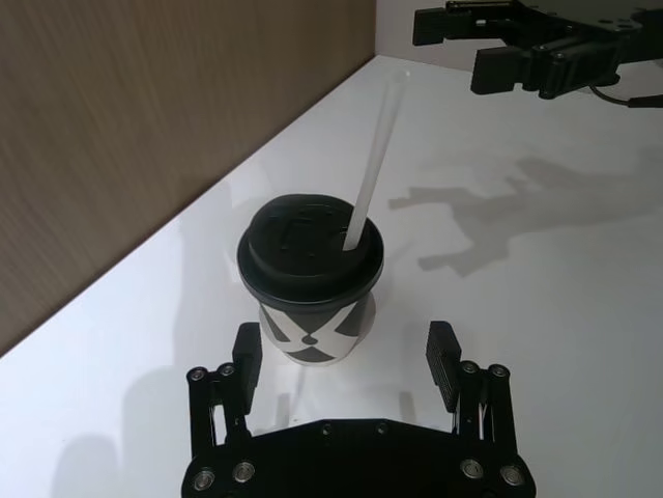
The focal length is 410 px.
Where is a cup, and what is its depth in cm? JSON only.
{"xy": [309, 285], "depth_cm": 22.5}
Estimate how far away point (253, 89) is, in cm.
46.7
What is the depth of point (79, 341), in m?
0.325
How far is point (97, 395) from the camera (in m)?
0.294
